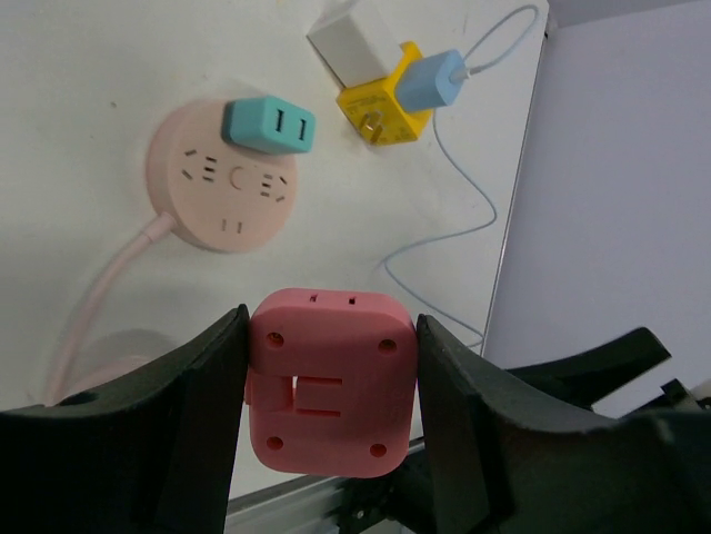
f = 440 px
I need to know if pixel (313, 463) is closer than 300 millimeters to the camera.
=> yes
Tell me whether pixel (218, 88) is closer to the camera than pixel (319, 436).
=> no
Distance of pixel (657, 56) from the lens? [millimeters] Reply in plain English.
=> Approximately 669 millimeters.
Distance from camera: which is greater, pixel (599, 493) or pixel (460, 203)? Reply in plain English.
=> Pixel (460, 203) is the farther one.
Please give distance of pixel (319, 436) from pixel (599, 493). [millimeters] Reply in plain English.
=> 116 millimeters or so.
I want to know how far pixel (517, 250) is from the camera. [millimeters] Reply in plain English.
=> 777 millimeters or so.
